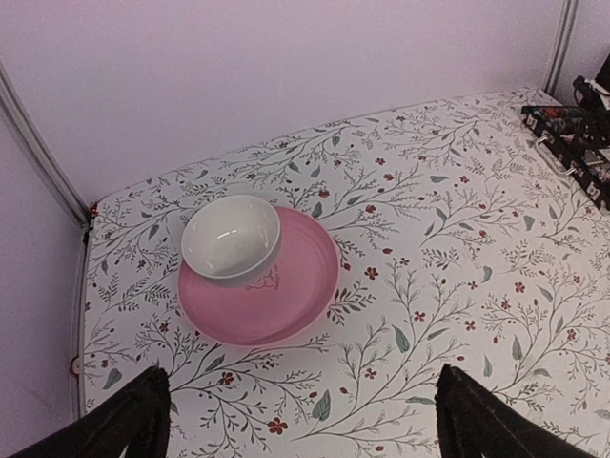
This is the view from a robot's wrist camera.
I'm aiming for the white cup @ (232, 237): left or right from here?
I'm going with left.
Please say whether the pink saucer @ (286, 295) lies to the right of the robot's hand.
No.
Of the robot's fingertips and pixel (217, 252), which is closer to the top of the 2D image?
Pixel (217, 252) is closer to the top edge than the robot's fingertips.
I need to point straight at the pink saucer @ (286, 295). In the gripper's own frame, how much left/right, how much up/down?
It's 1.9 cm left and 14.8 cm down in the gripper's frame.
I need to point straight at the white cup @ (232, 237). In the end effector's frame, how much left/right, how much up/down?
The alignment correction needed for the white cup @ (232, 237) in the gripper's own frame is 8.9 cm left and 9.9 cm down.
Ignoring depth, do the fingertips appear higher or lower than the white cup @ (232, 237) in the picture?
The fingertips are lower in the picture.
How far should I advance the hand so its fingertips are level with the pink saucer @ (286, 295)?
About 24.0 cm along the axis.
